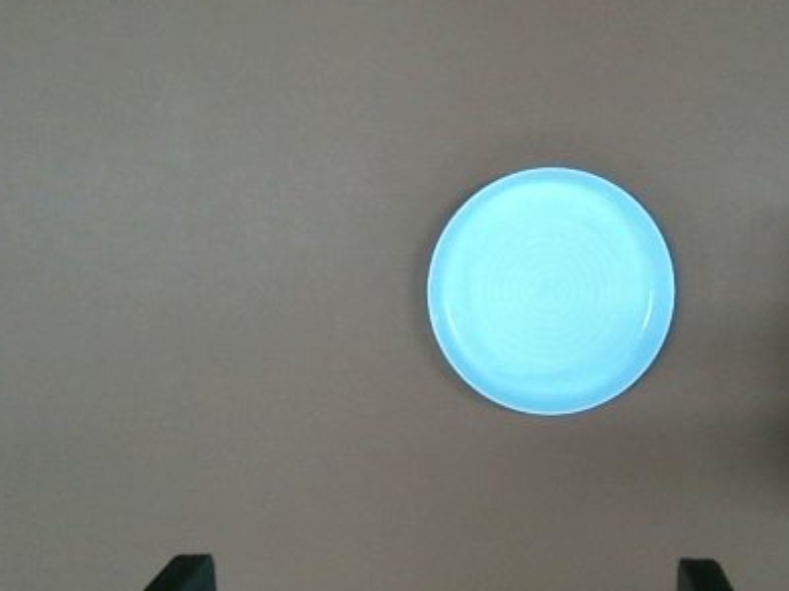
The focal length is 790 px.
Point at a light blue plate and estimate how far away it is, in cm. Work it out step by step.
Position in the image: (553, 289)
Endpoints: (550, 168), (550, 414)
Size in the image = 414 - 168 = 246 px
Real size: about 18.6 cm
Distance from the camera = focal length * real size / size in the image = 790 * 18.6 / 246 = 59.7 cm
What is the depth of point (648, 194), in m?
0.605
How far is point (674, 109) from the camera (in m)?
0.601
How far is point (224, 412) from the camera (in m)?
0.605
